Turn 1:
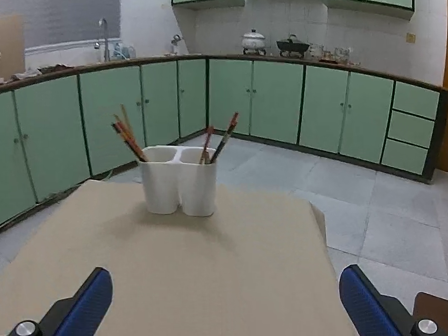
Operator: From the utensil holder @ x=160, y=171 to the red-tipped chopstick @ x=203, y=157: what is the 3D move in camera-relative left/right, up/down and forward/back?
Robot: Right 8.1 cm, up 2.4 cm, back 1.4 cm.
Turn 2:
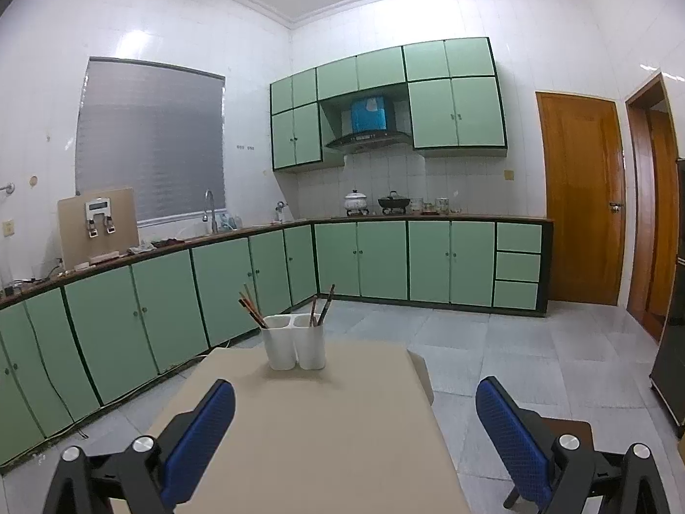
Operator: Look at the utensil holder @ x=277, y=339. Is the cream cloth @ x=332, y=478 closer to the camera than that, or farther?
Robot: Closer.
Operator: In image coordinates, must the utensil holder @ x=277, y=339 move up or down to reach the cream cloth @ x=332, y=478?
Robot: Down.
